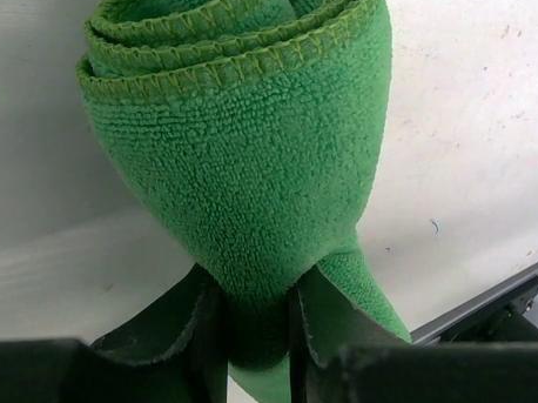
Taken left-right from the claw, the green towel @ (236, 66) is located 0.1 cm left.
